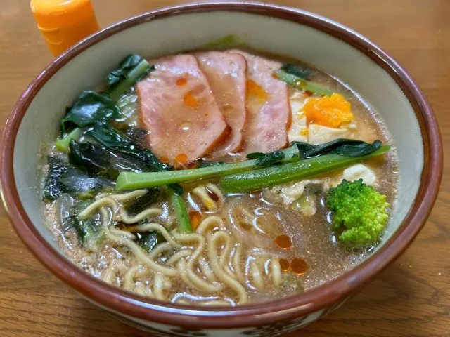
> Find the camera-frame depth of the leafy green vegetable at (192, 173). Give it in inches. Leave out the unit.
10.9
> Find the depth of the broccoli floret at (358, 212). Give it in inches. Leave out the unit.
10.1
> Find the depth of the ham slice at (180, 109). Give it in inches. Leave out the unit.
12.2
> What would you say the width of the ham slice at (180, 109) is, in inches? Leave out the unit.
1.4
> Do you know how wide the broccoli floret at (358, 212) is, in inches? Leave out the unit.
1.1
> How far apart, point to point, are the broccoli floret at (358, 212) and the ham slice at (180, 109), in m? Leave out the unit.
0.102
